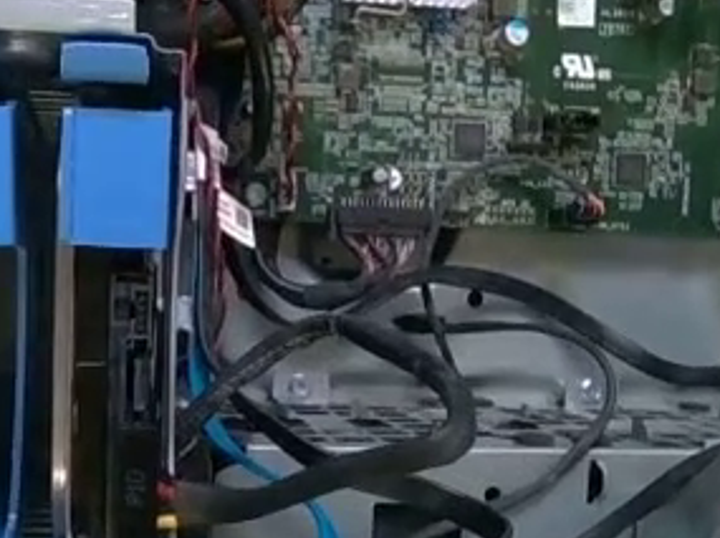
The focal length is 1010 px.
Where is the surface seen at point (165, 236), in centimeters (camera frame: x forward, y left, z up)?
(19.2, 3.8, 0.6)

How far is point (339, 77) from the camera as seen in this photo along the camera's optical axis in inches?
13.26

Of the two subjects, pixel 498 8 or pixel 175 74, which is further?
pixel 498 8

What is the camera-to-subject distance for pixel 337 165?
0.34 m

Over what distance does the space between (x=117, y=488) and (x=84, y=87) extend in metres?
0.08

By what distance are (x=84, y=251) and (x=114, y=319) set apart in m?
0.01

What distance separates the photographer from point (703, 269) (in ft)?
1.28

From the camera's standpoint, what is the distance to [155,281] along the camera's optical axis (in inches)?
7.66

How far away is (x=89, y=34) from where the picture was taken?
0.619 feet

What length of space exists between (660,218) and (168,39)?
18.9 cm

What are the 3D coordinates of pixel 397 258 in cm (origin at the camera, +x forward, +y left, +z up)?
(33.9, -1.1, 0.3)

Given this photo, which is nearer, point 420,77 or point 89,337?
point 89,337

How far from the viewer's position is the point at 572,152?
363 millimetres

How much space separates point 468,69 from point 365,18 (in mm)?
39

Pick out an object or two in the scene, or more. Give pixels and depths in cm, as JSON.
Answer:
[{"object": "disk", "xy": [125, 412], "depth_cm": 19.1}]

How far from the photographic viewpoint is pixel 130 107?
0.635ft

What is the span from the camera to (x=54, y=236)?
20.7 centimetres

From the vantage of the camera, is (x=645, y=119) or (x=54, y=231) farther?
(x=645, y=119)
